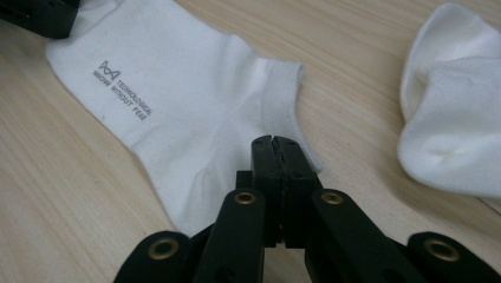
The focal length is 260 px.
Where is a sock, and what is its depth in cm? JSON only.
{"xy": [173, 81], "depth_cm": 12.5}
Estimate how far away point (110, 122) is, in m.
0.13
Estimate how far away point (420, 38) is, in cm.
11.2
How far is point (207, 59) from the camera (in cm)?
13.2
